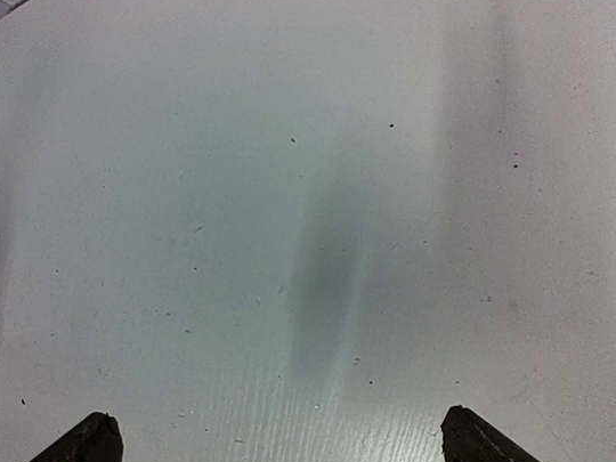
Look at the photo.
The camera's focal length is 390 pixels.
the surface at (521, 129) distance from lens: 181 mm
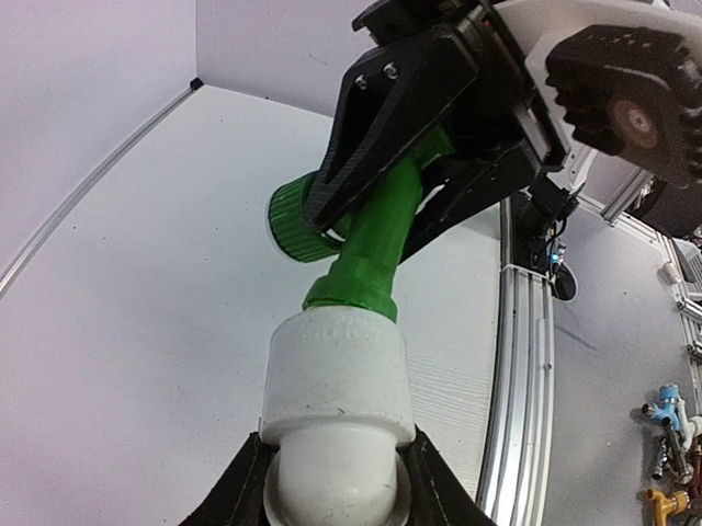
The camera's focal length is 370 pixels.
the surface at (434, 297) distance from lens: 533 mm
